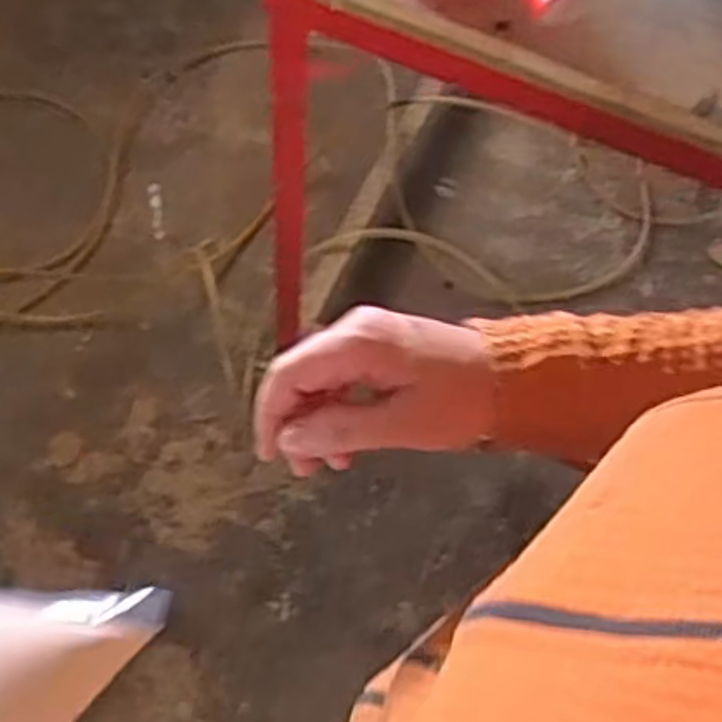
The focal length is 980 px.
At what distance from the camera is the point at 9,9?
6.126ft

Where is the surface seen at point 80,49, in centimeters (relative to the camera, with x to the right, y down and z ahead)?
(-51.8, -57.8, 182.5)

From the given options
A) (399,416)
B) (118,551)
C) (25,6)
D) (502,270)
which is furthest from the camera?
(25,6)

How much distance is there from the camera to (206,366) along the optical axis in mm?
1599

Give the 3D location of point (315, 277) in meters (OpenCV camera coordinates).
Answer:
(-0.071, -0.134, 1.574)

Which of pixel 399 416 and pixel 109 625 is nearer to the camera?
pixel 109 625

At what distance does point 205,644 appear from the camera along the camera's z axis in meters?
1.376

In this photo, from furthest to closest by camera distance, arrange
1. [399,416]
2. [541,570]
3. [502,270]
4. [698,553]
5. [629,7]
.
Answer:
1. [502,270]
2. [629,7]
3. [399,416]
4. [541,570]
5. [698,553]

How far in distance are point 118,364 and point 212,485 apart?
0.253 m

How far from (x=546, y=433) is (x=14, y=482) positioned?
1.192 metres

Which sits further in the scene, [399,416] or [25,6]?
[25,6]

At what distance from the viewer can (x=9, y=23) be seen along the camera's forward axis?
1.857 meters

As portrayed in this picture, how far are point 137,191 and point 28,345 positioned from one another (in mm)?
355

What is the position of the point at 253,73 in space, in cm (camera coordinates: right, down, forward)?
(-20.1, -54.0, 183.9)

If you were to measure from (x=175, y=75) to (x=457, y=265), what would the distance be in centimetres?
66.7

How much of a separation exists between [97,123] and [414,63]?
1053 millimetres

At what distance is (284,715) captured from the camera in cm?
135.6

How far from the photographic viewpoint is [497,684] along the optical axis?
11.03 inches

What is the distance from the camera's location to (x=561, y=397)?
442mm

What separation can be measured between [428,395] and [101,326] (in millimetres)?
1211

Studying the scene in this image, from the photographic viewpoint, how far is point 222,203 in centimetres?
171.2

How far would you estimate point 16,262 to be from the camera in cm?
163.4

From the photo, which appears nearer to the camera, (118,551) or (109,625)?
(109,625)
